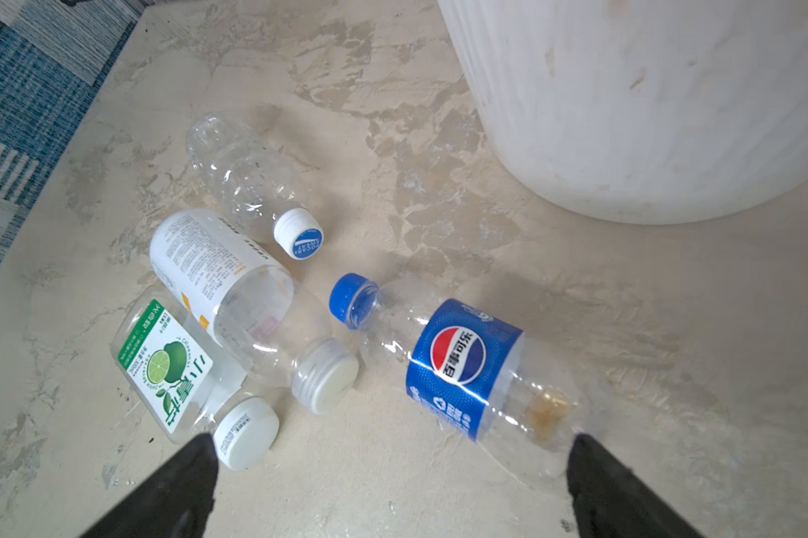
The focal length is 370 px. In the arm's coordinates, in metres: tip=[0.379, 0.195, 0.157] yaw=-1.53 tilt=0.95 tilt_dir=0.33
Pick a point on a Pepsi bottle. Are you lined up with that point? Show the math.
Pepsi bottle: pixel (507, 388)
Spot straight below the gripper: (486, 451)
Gap right in the picture ≈ 0.021 m
Gap up in the picture ≈ 0.025 m
Picture right, in the arm's axes = (cos(yaw), sin(yaw)) = (cos(-1.53), sin(-1.53)) = (0.041, -0.999)
Picture up, in the arm's axes = (-sin(yaw), cos(yaw)) = (0.999, 0.041)
Move = gap right × picture right + gap up × picture up = 0.021 × (0.041, -0.999) + 0.025 × (0.999, 0.041) = (0.026, -0.020) m
New position = tip + move = (0.379, 0.195) + (0.026, -0.020) = (0.405, 0.175) m
Length of the move = √(0.026² + (-0.020)²) = 0.033 m
Lined up (within 0.02 m)? 0.033 ≥ 0.02, so no
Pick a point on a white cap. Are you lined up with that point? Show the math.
White cap: pixel (299, 233)
Spot straight below the gripper: (486, 451)
Gap right in the picture ≈ -0.111 m
Gap up in the picture ≈ 0.128 m
Picture right, in the arm's axes = (cos(yaw), sin(yaw)) = (cos(-1.53), sin(-1.53)) = (0.041, -0.999)
Picture up, in the arm's axes = (-sin(yaw), cos(yaw)) = (0.999, 0.041)
Move = gap right × picture right + gap up × picture up = -0.111 × (0.041, -0.999) + 0.128 × (0.999, 0.041) = (0.123, 0.116) m
New position = tip + move = (0.379, 0.195) + (0.123, 0.116) = (0.502, 0.311) m
Length of the move = √(0.123² + 0.116²) = 0.169 m
Lined up (within 0.02 m)? 0.169 ≥ 0.02, so no
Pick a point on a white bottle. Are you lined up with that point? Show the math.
White bottle: pixel (252, 179)
Spot straight below the gripper: (486, 451)
Gap right in the picture ≈ -0.146 m
Gap up in the picture ≈ 0.169 m
Picture right, in the arm's axes = (cos(yaw), sin(yaw)) = (cos(-1.53), sin(-1.53)) = (0.041, -0.999)
Picture up, in the arm's axes = (-sin(yaw), cos(yaw)) = (0.999, 0.041)
Move = gap right × picture right + gap up × picture up = -0.146 × (0.041, -0.999) + 0.169 × (0.999, 0.041) = (0.163, 0.153) m
New position = tip + move = (0.379, 0.195) + (0.163, 0.153) = (0.542, 0.348) m
Length of the move = √(0.163² + 0.153²) = 0.224 m
Lined up (within 0.02 m)? 0.224 ≥ 0.02, so no
